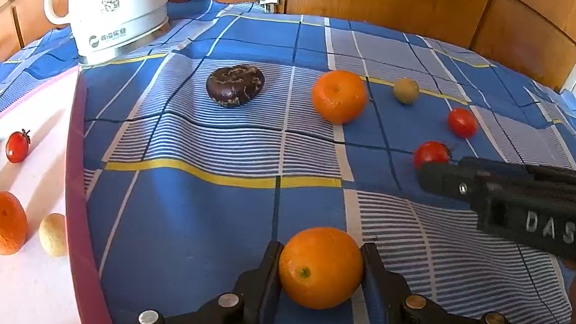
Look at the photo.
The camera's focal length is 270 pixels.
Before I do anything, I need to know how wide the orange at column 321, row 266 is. About 33 mm.
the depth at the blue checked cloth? Estimated at 142 mm.
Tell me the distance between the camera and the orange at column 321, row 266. Around 96 mm.
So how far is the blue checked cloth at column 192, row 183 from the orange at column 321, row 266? Looks like 91 mm.
